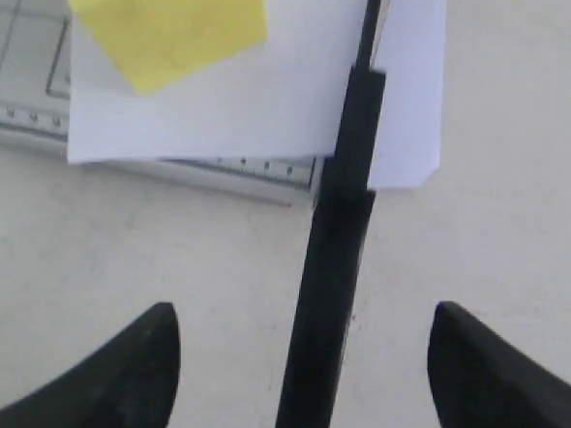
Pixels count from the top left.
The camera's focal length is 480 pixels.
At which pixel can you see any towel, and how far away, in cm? No towel visible
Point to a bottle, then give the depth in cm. Not in the image
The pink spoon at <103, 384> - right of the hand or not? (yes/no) Not found
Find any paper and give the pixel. <243, 104>
